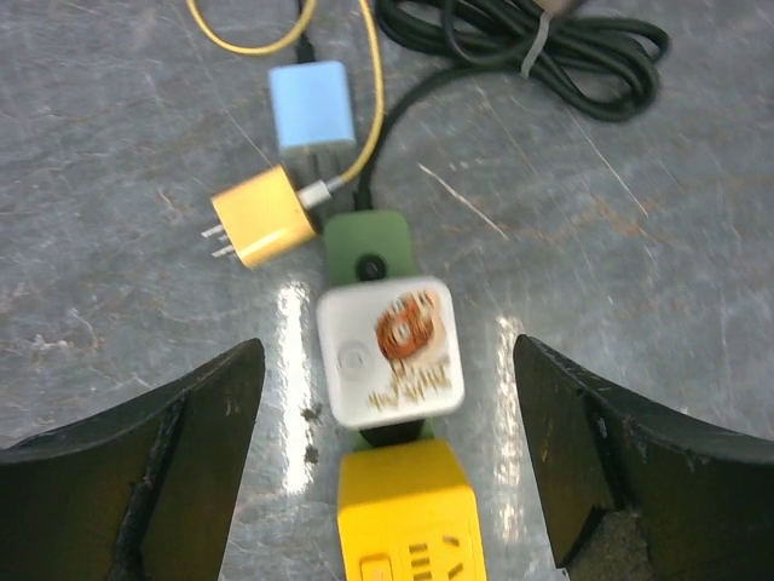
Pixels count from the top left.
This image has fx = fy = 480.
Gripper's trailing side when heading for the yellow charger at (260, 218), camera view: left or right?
right
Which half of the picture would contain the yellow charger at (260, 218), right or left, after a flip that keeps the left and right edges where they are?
left
